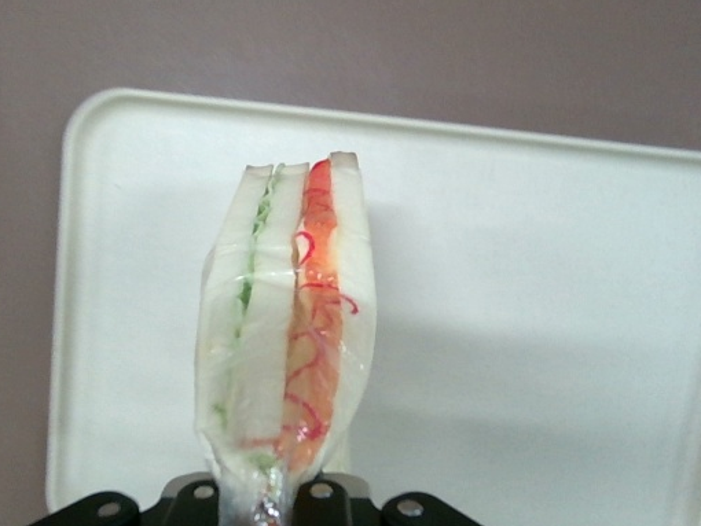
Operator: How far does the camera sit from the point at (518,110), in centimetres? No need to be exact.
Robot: Somewhere near 30 cm.
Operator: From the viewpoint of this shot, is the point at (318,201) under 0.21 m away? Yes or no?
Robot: yes
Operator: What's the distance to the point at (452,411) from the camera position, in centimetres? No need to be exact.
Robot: It's 31 cm away.
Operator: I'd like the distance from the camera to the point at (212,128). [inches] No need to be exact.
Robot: That's 12 in.
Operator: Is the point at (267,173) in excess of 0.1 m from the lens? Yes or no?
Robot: yes
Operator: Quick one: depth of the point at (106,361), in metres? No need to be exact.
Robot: It's 0.30 m away.
